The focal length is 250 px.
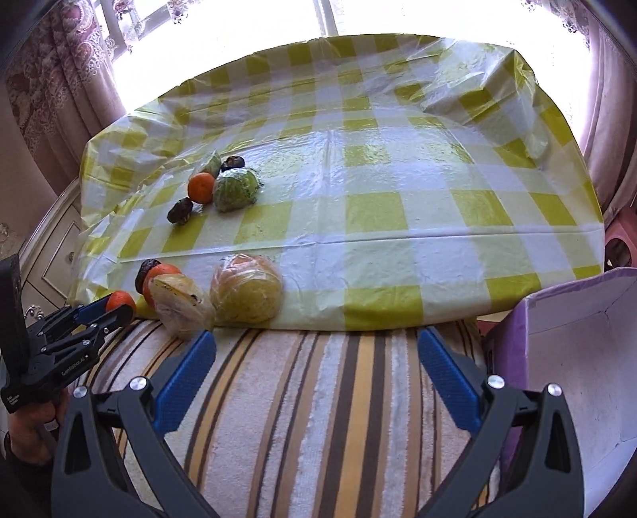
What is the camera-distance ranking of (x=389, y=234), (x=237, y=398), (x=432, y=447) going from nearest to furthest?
(x=432, y=447), (x=237, y=398), (x=389, y=234)

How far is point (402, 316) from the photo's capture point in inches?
6.45

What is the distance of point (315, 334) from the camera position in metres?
0.174

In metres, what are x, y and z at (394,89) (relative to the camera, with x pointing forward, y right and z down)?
(0.396, 0.158, -0.358)

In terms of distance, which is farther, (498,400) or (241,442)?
(241,442)

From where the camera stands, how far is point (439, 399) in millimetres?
123

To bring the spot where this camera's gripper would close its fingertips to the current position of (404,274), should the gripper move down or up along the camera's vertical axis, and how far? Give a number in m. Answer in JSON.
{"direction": "up", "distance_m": 0.027}

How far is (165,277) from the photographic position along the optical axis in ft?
0.500

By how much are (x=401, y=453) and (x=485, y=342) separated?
0.140m

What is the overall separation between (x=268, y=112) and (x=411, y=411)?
0.587m

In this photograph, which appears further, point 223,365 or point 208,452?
point 223,365

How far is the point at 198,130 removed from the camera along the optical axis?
1.657ft

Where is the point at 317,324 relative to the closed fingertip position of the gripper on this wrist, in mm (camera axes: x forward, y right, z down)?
(45, -2, 8)

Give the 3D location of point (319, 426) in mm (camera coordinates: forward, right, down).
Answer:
(113, 1, 89)

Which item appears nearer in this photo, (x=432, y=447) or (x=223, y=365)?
(x=432, y=447)

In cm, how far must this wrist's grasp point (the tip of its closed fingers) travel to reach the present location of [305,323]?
4.8

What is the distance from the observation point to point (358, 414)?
118 millimetres

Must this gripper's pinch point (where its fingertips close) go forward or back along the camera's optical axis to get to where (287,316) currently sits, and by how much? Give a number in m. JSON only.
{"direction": "forward", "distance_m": 0.050}

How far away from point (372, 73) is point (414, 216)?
442 mm

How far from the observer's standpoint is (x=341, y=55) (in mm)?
445

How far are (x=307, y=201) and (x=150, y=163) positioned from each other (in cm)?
47.0

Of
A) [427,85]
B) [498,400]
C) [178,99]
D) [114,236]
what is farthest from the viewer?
[178,99]

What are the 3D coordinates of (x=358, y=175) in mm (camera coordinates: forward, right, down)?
(264, 46, -98)

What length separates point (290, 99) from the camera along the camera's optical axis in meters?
0.471

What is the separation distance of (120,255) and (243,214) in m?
0.223

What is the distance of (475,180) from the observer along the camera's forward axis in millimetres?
226

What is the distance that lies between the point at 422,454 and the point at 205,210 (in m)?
0.330
